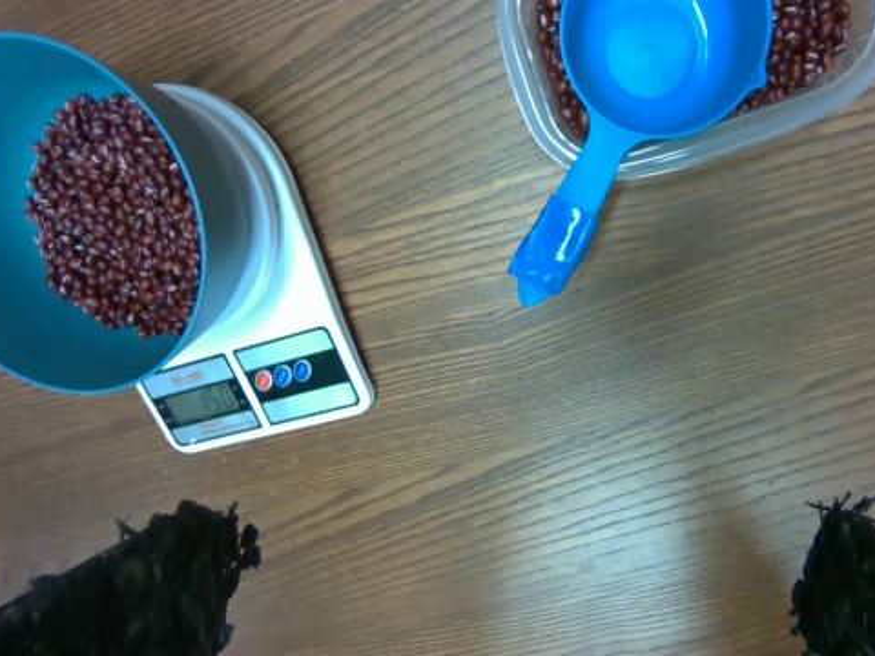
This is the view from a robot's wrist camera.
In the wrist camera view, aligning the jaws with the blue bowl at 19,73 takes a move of 24.7cm to the left and 6.4cm up.
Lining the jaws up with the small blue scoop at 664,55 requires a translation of 6.0cm to the right and 7.2cm up.
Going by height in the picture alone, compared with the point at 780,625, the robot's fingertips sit higher.
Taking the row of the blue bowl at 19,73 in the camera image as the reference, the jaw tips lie below it.
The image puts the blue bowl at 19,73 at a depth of 28.3cm.
